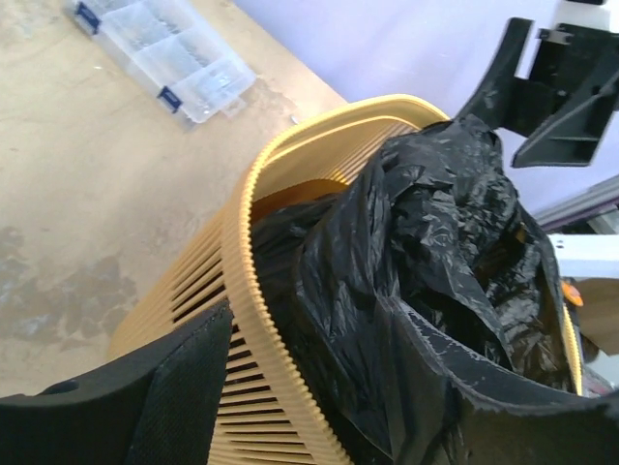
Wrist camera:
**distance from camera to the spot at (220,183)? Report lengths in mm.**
Close to 536 mm.

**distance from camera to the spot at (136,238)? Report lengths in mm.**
Close to 445 mm.

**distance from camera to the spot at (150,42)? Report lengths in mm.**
Close to 503 mm.

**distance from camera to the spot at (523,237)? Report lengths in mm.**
Close to 304 mm.

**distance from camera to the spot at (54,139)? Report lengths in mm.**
Close to 433 mm.

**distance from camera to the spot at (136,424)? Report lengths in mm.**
Close to 73 mm.

